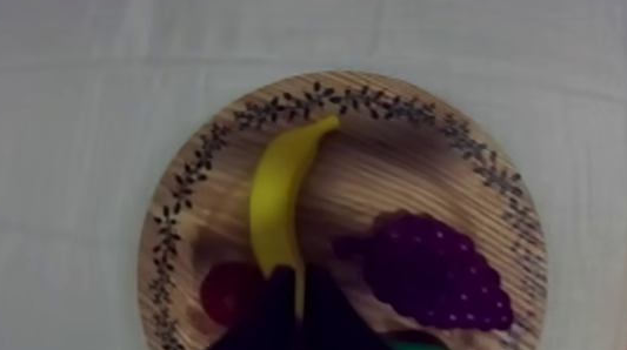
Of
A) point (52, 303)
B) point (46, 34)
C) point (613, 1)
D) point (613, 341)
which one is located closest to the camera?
point (613, 341)

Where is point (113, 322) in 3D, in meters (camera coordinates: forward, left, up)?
(0.348, 0.170, -0.124)

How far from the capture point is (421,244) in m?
0.27

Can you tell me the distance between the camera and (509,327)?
0.28 metres

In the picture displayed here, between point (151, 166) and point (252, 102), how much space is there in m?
0.10

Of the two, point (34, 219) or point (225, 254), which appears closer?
point (225, 254)

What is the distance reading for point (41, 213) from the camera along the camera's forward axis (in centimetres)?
37.2

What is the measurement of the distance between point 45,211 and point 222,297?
0.680 feet

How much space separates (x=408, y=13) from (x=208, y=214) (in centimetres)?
22.2

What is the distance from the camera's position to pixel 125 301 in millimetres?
349

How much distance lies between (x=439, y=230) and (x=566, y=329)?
0.462 ft

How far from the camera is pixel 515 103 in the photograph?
0.32m

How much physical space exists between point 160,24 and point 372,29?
7.27 inches

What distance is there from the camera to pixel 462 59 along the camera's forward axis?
0.33 metres

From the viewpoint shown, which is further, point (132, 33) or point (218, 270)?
point (132, 33)

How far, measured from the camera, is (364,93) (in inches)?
12.96

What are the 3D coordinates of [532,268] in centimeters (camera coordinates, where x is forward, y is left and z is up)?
(29.5, -15.6, -6.6)

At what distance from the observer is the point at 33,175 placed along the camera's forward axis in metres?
0.38

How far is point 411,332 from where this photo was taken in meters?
0.30

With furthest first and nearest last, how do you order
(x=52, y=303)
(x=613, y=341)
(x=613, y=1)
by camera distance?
(x=52, y=303) → (x=613, y=1) → (x=613, y=341)

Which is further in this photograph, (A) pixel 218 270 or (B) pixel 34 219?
(B) pixel 34 219

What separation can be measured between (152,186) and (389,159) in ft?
0.62

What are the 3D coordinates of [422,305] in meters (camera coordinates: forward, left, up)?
(0.271, -0.068, -0.081)
